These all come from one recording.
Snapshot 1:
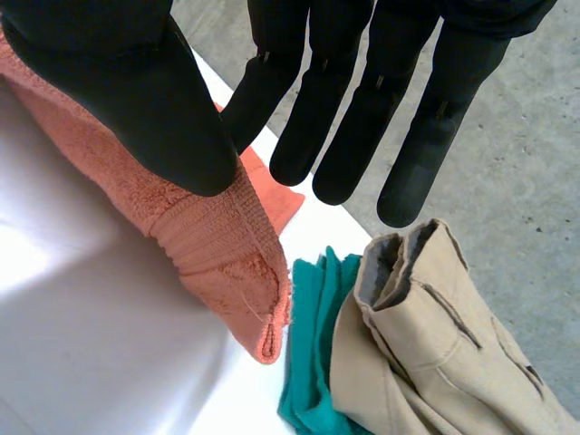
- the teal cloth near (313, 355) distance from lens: 9.7 in
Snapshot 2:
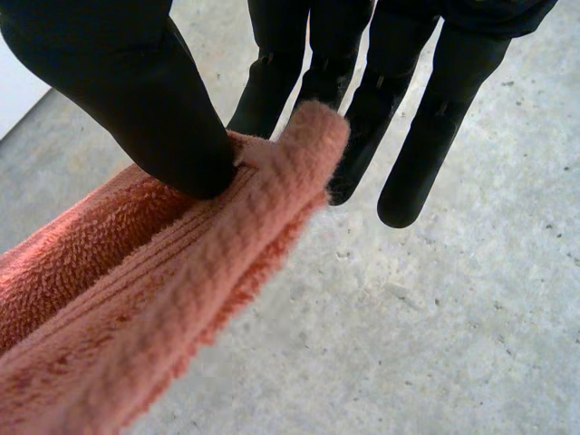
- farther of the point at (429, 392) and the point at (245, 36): the point at (245, 36)
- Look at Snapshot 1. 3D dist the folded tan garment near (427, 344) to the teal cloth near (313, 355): 3.4 in
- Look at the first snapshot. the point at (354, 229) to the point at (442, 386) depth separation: 15.8 in
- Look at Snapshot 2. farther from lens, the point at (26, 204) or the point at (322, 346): the point at (26, 204)
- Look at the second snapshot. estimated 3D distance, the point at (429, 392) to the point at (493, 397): 4.3 in
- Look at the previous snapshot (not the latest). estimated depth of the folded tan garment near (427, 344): 7.3 in
